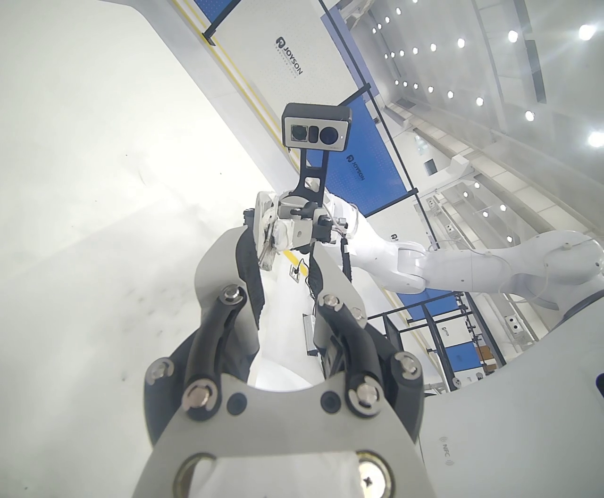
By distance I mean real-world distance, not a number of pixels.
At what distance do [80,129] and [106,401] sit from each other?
0.987ft

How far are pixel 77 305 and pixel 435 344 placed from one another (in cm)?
211.6

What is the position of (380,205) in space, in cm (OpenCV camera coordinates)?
(128.5, -64.3, 332.9)

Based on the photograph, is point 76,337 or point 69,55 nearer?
point 76,337

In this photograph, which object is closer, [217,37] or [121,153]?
[121,153]

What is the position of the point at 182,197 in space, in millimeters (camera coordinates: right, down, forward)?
(-175, -82, 354)

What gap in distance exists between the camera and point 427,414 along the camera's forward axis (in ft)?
1.234

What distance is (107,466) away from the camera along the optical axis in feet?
0.531

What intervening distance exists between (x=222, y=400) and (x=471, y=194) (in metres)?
6.847

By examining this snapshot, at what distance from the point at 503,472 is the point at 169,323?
475 millimetres

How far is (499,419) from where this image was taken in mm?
299

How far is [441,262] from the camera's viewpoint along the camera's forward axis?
463 millimetres

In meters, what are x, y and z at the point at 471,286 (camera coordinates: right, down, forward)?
(0.358, 0.077, 0.440)

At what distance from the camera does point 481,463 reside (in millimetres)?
280

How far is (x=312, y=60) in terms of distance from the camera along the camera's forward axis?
7.616 feet

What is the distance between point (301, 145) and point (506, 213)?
21.747ft

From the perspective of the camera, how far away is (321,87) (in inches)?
97.95

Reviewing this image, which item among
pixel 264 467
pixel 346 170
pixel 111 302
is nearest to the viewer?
pixel 264 467

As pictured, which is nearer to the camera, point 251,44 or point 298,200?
point 298,200

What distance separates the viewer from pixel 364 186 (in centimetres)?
319.0

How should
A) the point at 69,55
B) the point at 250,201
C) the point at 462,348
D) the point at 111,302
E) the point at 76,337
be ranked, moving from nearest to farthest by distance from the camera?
the point at 76,337 < the point at 111,302 < the point at 69,55 < the point at 250,201 < the point at 462,348

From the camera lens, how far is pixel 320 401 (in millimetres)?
62

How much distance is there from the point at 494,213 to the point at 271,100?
5.437 metres
